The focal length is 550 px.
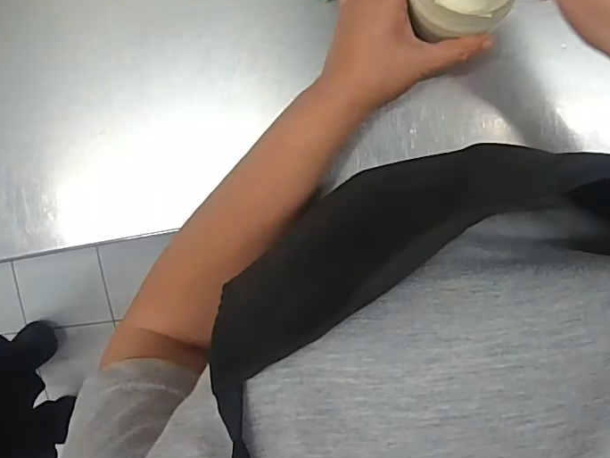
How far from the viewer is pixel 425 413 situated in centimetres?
15.9

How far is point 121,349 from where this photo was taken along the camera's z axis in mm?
302

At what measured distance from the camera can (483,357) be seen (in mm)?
167

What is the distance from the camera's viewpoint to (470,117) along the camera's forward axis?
0.40m

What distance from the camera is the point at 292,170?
1.136ft

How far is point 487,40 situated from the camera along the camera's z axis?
344 millimetres

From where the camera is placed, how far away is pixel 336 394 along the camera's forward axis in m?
0.17
